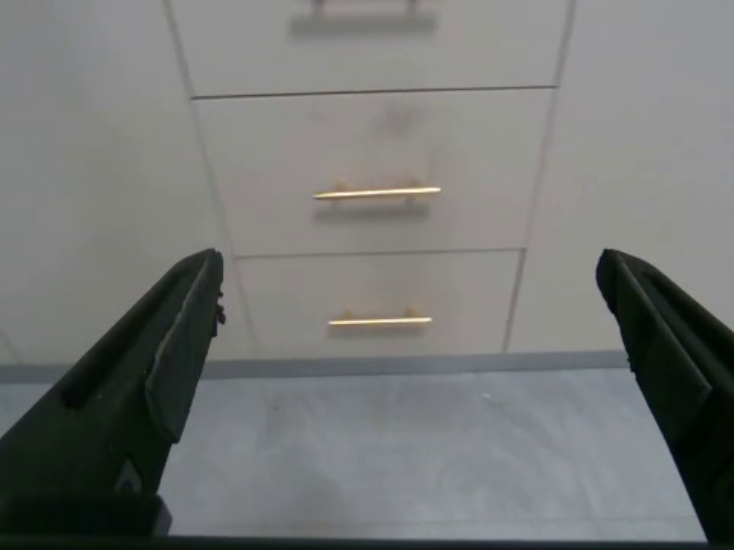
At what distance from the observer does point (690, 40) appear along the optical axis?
0.536m

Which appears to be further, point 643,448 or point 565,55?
point 643,448

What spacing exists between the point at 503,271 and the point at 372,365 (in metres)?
0.333

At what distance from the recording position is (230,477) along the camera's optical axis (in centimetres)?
81.3

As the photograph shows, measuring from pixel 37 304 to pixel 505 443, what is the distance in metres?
0.778

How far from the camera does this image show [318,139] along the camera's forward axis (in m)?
0.606

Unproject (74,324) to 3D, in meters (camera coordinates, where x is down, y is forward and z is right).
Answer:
(0.080, 0.817, -0.468)

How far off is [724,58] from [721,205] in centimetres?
20.6

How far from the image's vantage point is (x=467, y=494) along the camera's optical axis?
77.8 centimetres

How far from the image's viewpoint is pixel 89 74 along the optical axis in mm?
562

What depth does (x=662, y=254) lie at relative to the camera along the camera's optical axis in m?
0.718

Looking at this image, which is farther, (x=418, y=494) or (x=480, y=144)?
(x=418, y=494)

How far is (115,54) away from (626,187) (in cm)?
62.6

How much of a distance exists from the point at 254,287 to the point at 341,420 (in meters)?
0.291

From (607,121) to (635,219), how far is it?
15.9 centimetres

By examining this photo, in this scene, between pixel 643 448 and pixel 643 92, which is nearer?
pixel 643 92

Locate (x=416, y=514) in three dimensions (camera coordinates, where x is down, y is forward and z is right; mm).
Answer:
(359, 756, 75)

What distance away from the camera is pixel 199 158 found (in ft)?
2.047

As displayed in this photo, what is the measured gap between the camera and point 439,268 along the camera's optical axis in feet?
2.389

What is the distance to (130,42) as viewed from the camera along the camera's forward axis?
540 millimetres

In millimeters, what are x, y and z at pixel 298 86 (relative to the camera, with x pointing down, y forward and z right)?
(-211, 566, -76)
